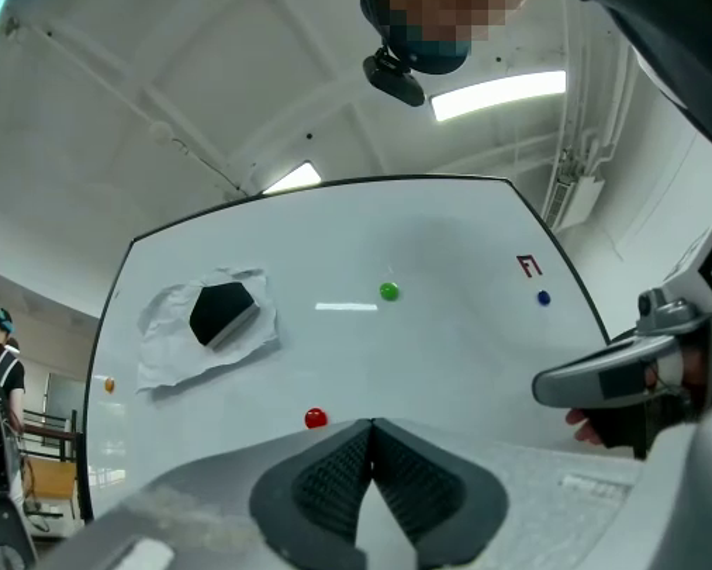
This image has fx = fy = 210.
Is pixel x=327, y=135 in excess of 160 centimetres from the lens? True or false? True.
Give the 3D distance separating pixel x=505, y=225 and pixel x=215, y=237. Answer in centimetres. Approximately 68.2 centimetres.
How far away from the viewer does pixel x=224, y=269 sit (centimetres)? Approximately 38.4 centimetres.
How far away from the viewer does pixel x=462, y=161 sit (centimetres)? Approximately 227.9 centimetres.
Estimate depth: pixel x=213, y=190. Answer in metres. Approximately 2.264 metres.
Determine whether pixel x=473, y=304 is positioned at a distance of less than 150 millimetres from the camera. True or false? False.
